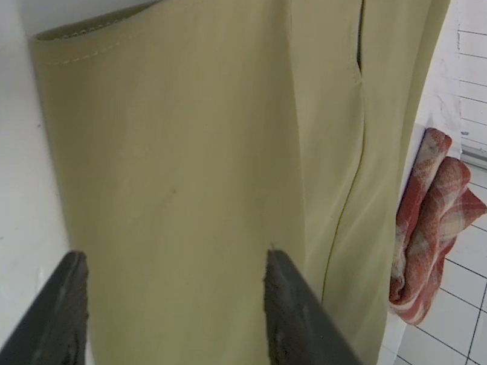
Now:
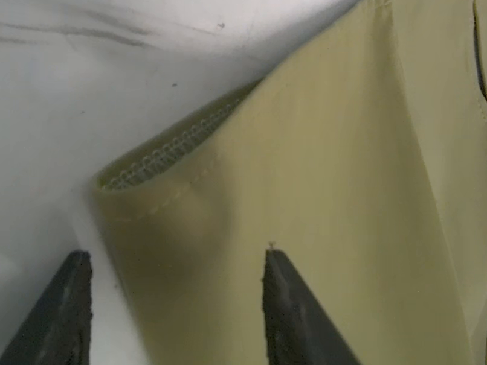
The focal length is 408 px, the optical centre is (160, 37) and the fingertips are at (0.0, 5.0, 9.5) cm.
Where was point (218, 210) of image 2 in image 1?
[125, 86]
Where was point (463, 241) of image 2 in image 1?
[317, 168]
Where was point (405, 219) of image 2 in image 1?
[272, 140]
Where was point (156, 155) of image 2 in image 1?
[82, 33]
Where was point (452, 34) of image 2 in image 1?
[340, 8]
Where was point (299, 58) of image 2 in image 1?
out of view
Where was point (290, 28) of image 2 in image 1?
out of view
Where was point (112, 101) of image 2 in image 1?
out of view
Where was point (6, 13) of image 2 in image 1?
out of view
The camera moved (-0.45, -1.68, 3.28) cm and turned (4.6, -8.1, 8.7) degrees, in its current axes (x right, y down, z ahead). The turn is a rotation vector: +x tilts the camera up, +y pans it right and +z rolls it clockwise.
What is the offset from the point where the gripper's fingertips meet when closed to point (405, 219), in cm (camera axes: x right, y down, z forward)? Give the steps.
Same point in image 1: (272, 140)
Lens distortion: small
With the camera's turn undone = (272, 140) rotated by (-4.6, 8.1, -8.7) degrees = (359, 158)
Disparity in y = 158 − 219 = -61 px
Pixels from centre = 158 − 37 = 121 px
Depth = (focal length × move down − pixels from centre × move ahead) ÷ disparity = (408 × (-1.68) − 121 × 3.28) ÷ (-61) = (-685.44 − 396.88) ÷ (-61) = -1082.32 ÷ (-61) = 17.7 cm
Right of the camera ≈ 10.6 cm
Down from the camera ≈ 7.4 cm
Offset = (right, down, depth) − fingertips = (10.6, 7.4, 17.7) − (0.0, 5.0, 9.5) = (10.6, 2.4, 8.2) cm
Is that point where the fingertips would close? no
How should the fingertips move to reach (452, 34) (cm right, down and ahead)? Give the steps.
Same point in image 1: (340, 8)
Lens distortion: small
With the camera's turn undone = (340, 8) rotated by (-4.6, 8.1, -8.7) degrees = (408, 6)
Disparity in x = 408 − 452 = -44 px
Pixels from centre = 408 − 160 = 248 px
Depth = (focal length × move right − pixels from centre × move ahead) ÷ disparity = (408 × (-0.45) − 248 × 3.28) ÷ (-44) = (-183.6 − 813.44) ÷ (-44) = -997.04 ÷ (-44) = 22.7 cm
Right of the camera = (x − centre x) × depth ÷ focal length = (452 − 160) × 22.7 ÷ 408 = 16.2 cm
Down from the camera = (y − centre y) × depth ÷ focal length = (34 − 37) × 22.7 ÷ 408 = -0.2 cm
Offset = (right, down, depth) − fingertips = (16.2, -0.2, 22.7) − (0.0, 5.0, 9.5) = (16.2, -5.2, 13.2) cm
Is that point where the fingertips would close? no
